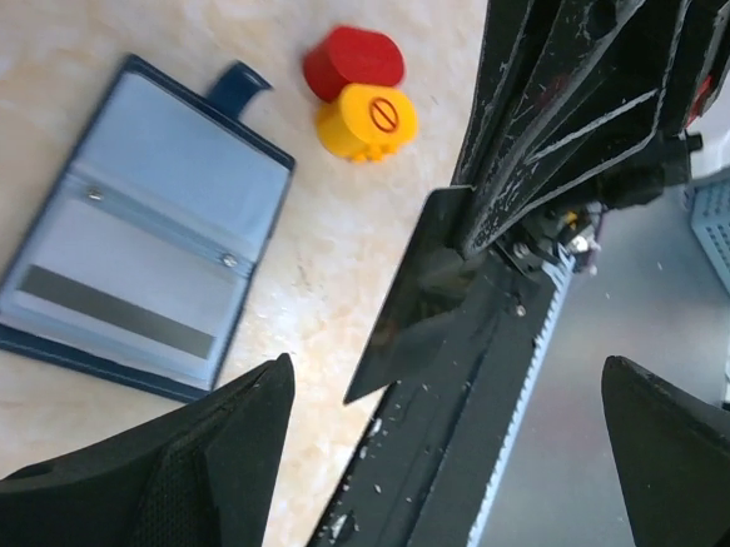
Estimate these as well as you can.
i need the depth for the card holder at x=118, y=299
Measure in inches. 10 inches
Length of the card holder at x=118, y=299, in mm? 155 millimetres
